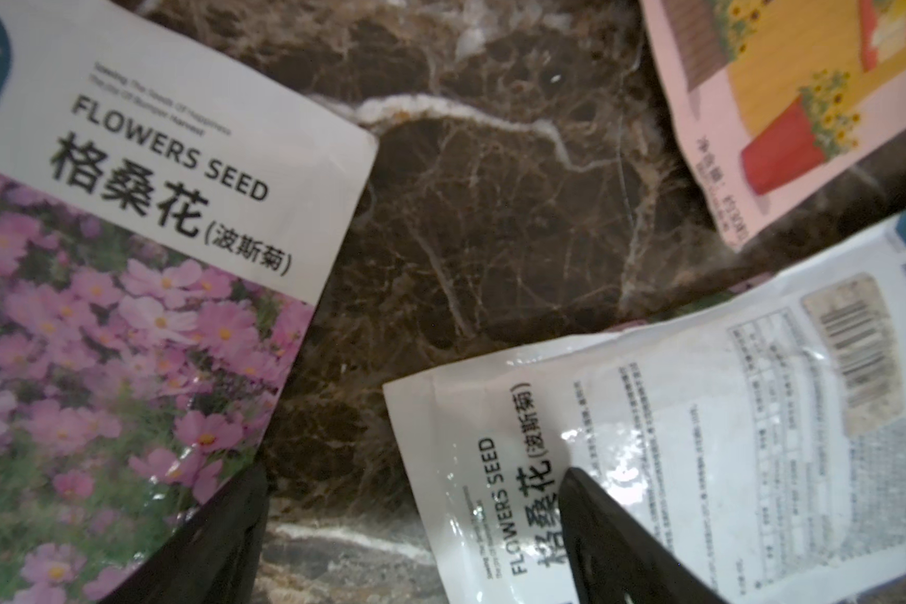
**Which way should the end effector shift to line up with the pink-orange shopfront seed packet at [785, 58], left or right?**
right

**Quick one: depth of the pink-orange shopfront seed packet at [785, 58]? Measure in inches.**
3.7

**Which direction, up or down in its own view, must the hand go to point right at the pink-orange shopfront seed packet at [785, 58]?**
up

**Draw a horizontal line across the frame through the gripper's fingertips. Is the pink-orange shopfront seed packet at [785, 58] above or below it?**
above

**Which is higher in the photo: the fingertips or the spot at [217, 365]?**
the spot at [217, 365]

